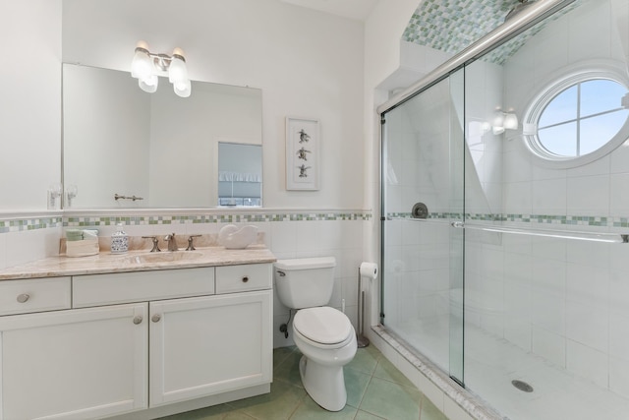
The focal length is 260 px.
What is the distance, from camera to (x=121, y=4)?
1719 millimetres

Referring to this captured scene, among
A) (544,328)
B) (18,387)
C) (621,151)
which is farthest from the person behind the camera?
(544,328)

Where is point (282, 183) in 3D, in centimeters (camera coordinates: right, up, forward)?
(-25, 21, 207)

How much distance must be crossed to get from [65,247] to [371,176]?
6.95 feet

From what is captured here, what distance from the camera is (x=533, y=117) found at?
1829 mm

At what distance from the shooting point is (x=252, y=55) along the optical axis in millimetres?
1987

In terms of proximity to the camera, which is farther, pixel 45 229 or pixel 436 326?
pixel 436 326

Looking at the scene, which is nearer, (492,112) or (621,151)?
(621,151)

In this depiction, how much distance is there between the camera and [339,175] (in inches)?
87.7

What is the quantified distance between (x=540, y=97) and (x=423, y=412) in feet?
6.97

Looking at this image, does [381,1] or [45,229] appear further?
[381,1]

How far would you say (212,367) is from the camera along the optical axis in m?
1.39

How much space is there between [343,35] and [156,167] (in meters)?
1.83

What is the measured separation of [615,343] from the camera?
148cm

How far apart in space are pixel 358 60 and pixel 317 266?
1.78 meters

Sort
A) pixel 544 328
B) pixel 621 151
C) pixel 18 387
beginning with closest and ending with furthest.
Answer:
pixel 18 387 → pixel 621 151 → pixel 544 328

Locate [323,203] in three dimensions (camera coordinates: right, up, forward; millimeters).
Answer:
(78, 57, 2186)

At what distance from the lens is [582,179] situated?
5.28 ft

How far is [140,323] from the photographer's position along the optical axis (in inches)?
49.7

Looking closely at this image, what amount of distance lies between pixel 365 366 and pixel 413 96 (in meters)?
1.96

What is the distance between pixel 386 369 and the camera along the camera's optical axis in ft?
5.95

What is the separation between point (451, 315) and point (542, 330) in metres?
0.62

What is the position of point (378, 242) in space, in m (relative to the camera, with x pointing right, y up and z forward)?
(0.55, -0.27, 2.22)
